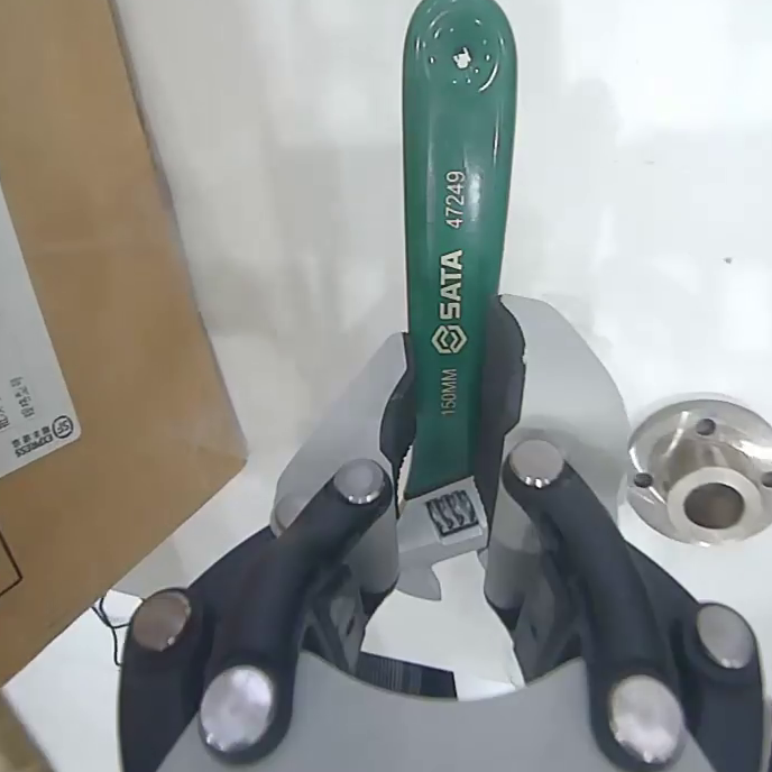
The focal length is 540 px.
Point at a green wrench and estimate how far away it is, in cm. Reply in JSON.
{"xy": [458, 144], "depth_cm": 10.3}
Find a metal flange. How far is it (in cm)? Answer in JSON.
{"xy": [711, 476], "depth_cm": 17.3}
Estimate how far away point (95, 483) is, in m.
0.177
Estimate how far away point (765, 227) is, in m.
0.159
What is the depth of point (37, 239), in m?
0.162
